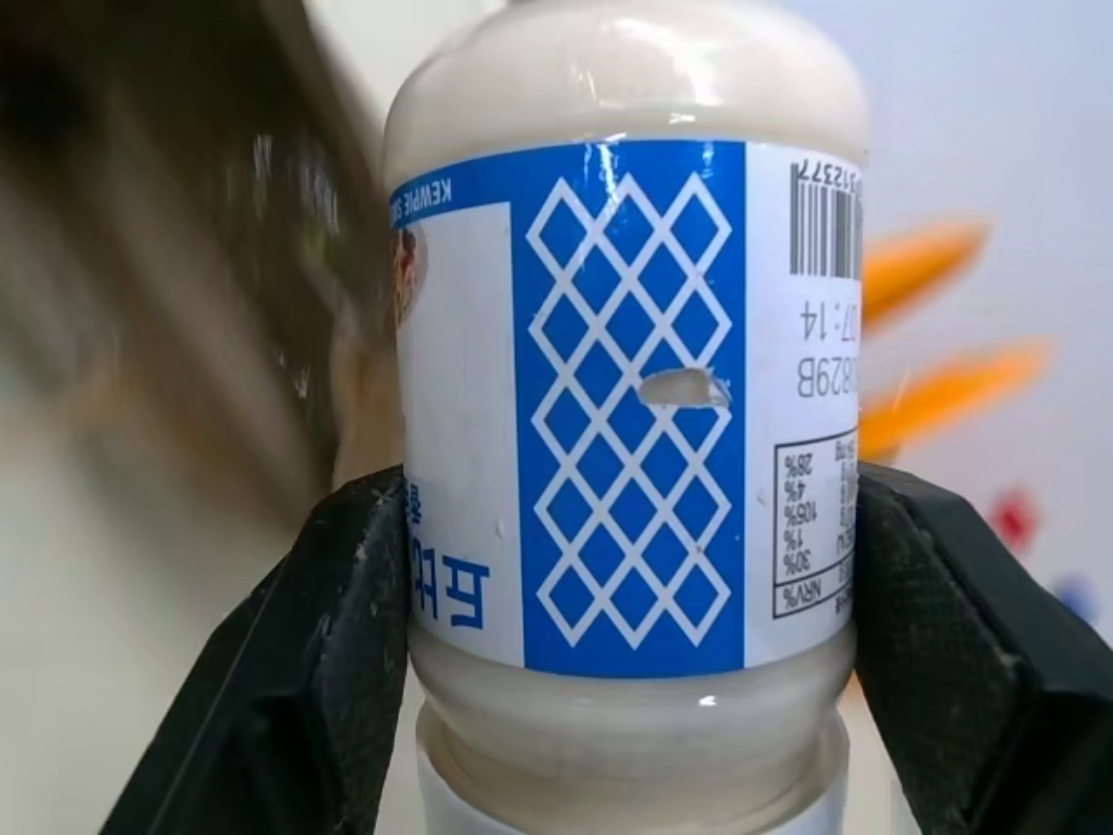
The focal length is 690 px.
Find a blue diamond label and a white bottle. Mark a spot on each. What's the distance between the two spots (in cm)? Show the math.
Blue diamond label: pixel (628, 331), depth ≈ 6.5 cm
White bottle: pixel (623, 178), depth ≈ 6.4 cm
Gap across the image ≈ 1.4 cm
Depth gap = 6.5 − 6.4 = 0.1 cm
Total distance = √(gap across the image² + depth gap²) = √(1.4² + 0.1²) = 1.4 cm
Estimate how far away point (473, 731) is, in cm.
7.4
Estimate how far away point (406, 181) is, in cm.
7.6
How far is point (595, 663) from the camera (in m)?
0.068
